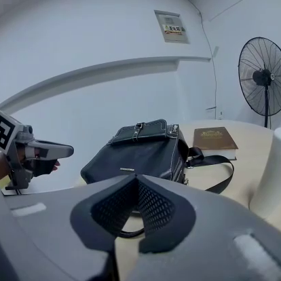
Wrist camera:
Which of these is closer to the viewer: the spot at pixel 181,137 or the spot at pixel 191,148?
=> the spot at pixel 181,137
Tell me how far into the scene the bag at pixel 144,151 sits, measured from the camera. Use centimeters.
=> 25.6 centimeters
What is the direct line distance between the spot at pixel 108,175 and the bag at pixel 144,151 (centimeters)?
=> 10.2 centimeters
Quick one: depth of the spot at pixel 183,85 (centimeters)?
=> 120.2 centimeters
